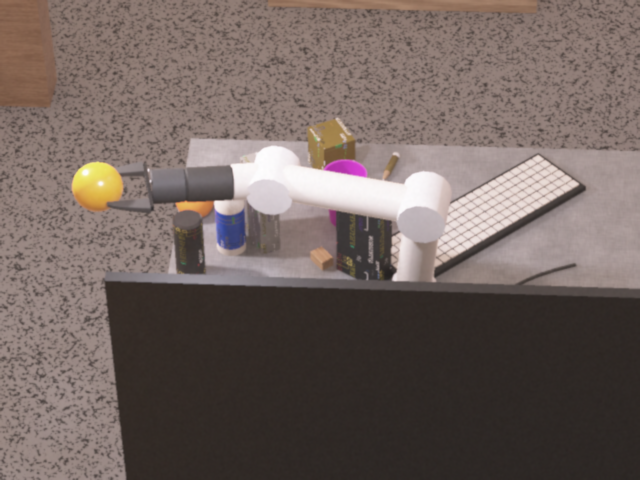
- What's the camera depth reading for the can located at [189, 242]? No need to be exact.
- 367 centimeters
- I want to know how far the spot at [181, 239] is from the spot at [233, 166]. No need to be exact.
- 25 centimeters
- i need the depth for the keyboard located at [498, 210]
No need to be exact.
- 385 centimeters
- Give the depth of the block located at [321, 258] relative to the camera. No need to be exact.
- 375 centimeters
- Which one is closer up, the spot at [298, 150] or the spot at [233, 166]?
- the spot at [233, 166]
